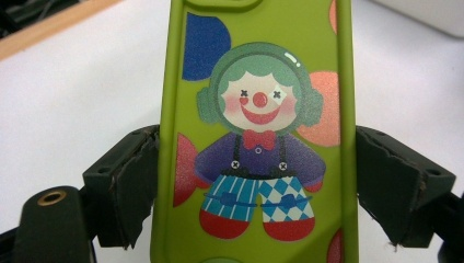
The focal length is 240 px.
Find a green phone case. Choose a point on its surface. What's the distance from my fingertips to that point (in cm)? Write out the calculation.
Where the fingertips would meet: pixel (252, 147), depth ≈ 11.4 cm
Green phone case: pixel (256, 204), depth ≈ 8.2 cm
Ahead = object depth − fingertip depth = 8.2 − 11.4 = -3.2 cm
Right of the fingertips ≈ -0.1 cm
Down from the fingertips ≈ 1.7 cm
Distance = √(ahead² + right² + down²) = √((-3.2)² + (-0.1)² + 1.7²) = 3.6 cm
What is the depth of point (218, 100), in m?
0.087
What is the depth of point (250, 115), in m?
0.086
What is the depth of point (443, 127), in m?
0.194
